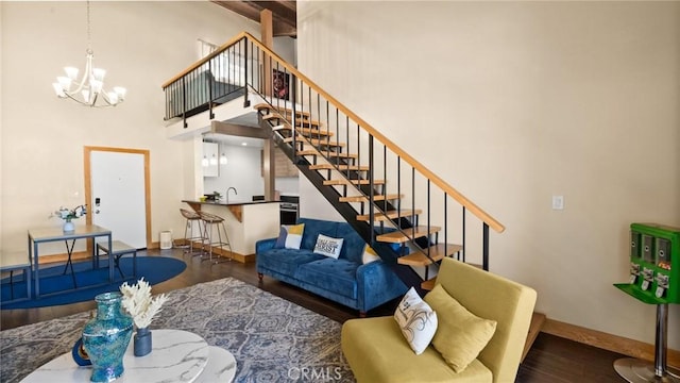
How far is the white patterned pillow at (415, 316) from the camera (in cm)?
187.9
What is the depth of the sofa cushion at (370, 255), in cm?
343.0
